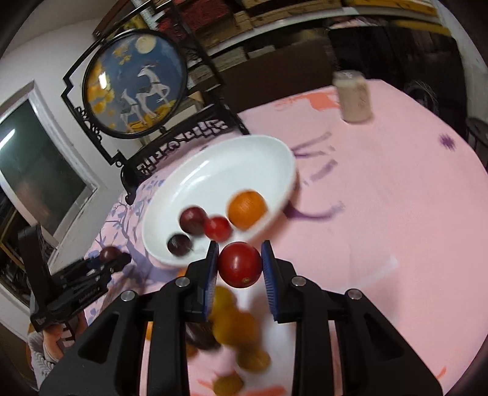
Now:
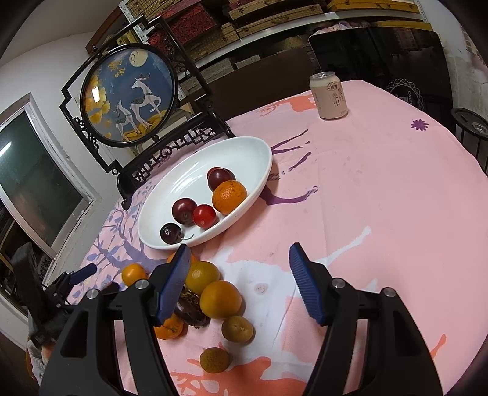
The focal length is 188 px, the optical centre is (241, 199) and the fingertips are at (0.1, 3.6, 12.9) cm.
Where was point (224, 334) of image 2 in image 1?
[238, 361]
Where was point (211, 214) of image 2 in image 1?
[225, 227]
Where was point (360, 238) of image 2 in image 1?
[387, 269]
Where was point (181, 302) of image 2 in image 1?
[192, 328]
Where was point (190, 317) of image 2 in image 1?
[200, 343]
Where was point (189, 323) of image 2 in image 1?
[199, 348]
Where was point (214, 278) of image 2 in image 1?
[230, 304]
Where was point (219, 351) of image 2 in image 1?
[233, 379]
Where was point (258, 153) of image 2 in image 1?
[277, 158]
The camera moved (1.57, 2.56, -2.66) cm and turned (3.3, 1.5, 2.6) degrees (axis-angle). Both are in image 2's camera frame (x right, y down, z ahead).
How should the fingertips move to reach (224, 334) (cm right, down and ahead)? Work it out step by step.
Same point in image 1: (238, 361)
Lens distortion: too large to triangulate
Estimated depth ≈ 12.5 cm
Right of the camera ≈ -1.3 cm
Down from the camera ≈ 11.2 cm
Offset = (right, down, depth) - fingertips = (-1.3, 11.2, 12.5) - (0.1, 3.6, 12.9) = (-1.4, 7.6, -0.4) cm
Would closing now pinch that exact spot? no
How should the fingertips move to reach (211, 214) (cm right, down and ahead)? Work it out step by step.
Same point in image 1: (225, 227)
Lens distortion: small
With the camera's turn undone = (225, 227) rotated by (-3.3, -1.5, -2.6) degrees = (221, 239)
Disparity in y = 239 - 214 = 25 px
Pixels from centre = 239 - 199 = 40 px
Depth = (focal length × move down - pixels from centre × move ahead) / disparity = (188 × 2.56 - 40 × (-2.66)) / 25 = (481.28 - (-106.4)) / 25 = 587.68 / 25 = 23.5 cm
Right of the camera = (x - centre x) × depth / focal length = (211 - 241) × 23.5 / 188 = -3.8 cm
Down from the camera = (y - centre y) × depth / focal length = (214 - 199) × 23.5 / 188 = 1.9 cm
Offset = (right, down, depth) - fingertips = (-3.8, 1.9, 23.5) - (0.1, 3.6, 12.9) = (-3.9, -1.7, 10.6) cm
Would closing now pinch that exact spot? no
